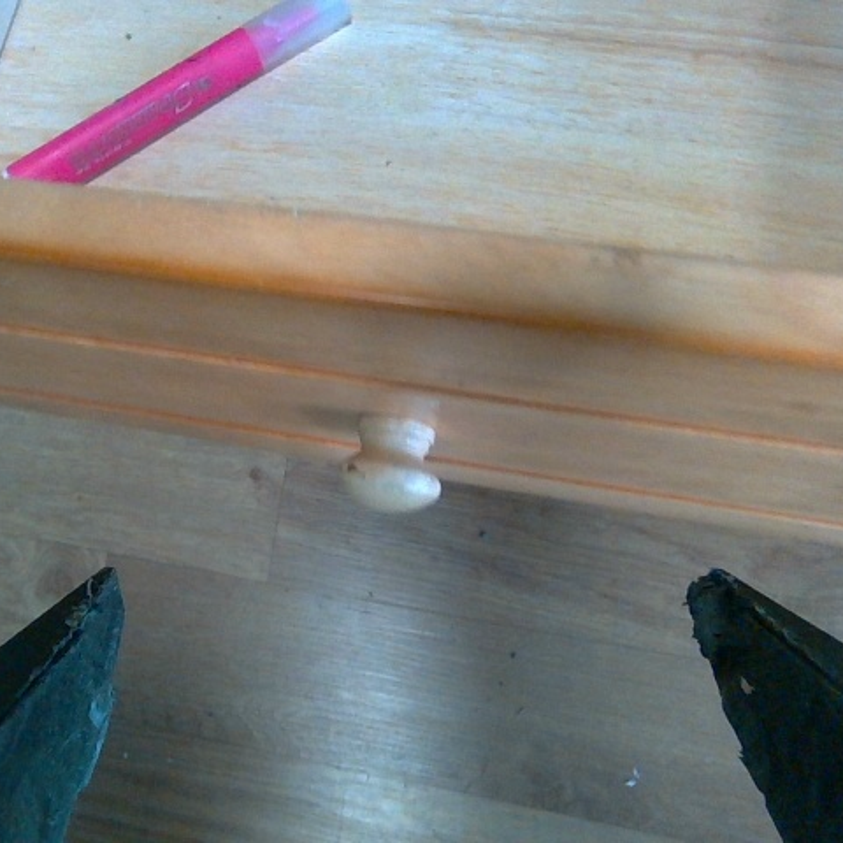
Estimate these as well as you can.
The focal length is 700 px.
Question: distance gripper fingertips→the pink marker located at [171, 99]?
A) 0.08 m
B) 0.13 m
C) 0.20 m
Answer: C) 0.20 m

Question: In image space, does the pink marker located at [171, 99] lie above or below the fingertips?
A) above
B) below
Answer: A) above

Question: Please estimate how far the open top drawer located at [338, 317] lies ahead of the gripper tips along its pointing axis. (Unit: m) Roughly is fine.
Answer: 0.03 m

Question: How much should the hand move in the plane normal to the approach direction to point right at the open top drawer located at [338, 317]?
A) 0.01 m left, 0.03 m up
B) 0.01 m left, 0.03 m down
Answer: A) 0.01 m left, 0.03 m up

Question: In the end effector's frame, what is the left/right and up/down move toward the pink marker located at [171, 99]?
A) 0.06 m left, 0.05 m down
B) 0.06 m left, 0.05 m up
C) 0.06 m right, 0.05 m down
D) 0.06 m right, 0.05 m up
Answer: B) 0.06 m left, 0.05 m up

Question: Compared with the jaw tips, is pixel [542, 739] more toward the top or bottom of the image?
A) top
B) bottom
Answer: B) bottom

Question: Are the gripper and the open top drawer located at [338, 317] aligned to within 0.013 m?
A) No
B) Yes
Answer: A) No

